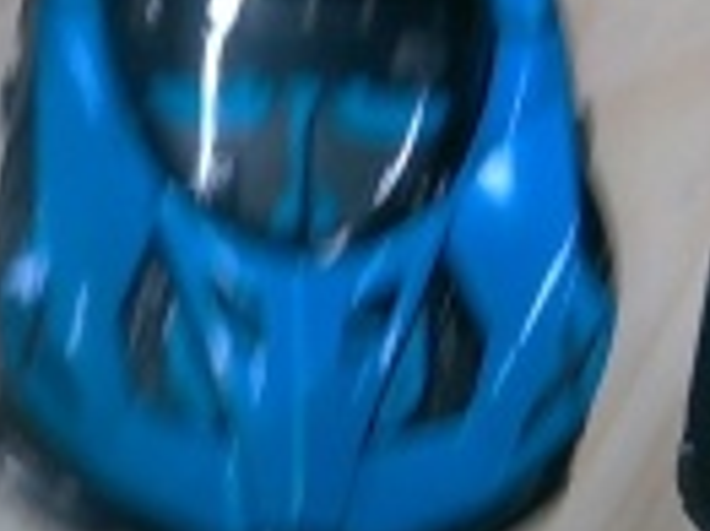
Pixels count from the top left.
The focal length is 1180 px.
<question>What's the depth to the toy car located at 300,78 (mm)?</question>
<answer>131 mm</answer>
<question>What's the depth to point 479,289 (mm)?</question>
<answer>129 mm</answer>
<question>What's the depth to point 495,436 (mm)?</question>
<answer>127 mm</answer>
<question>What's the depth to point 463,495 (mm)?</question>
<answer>126 mm</answer>
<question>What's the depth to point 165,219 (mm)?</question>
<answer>123 mm</answer>
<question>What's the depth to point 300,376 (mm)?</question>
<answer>123 mm</answer>
